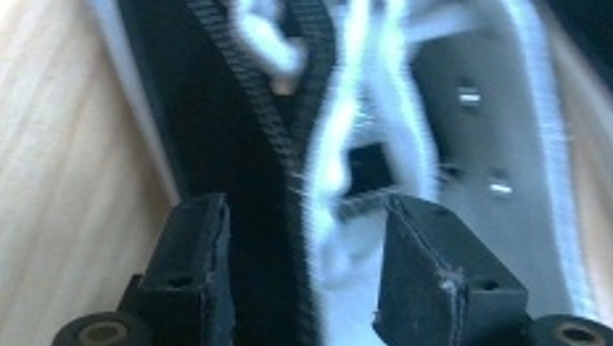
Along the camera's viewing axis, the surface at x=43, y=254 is 15.9 cm out.
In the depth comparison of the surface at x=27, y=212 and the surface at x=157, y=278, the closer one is the surface at x=157, y=278.
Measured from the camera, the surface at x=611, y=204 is 16.9 cm away.
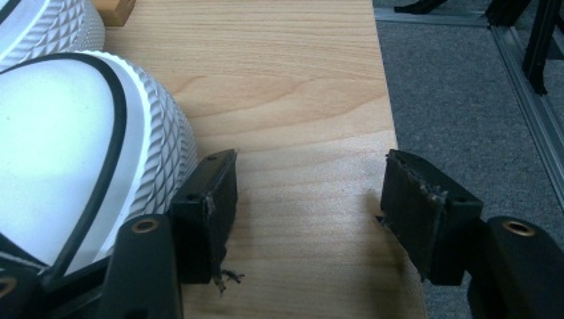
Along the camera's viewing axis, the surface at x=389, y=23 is 104.6 cm out.
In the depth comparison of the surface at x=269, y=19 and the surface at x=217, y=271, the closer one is the surface at x=217, y=271.
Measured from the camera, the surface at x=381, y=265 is 9.8 cm away.
